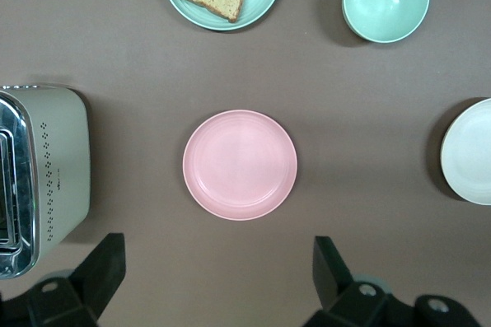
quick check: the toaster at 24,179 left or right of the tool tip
For the toaster at 24,179, it's left.

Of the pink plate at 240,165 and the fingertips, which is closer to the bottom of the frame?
The fingertips are nearer the bottom of the frame than the pink plate at 240,165.

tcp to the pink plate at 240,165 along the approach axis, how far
Roughly 41.3 centimeters.

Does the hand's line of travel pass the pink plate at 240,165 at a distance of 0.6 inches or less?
No.

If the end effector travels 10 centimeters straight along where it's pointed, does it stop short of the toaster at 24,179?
Yes.

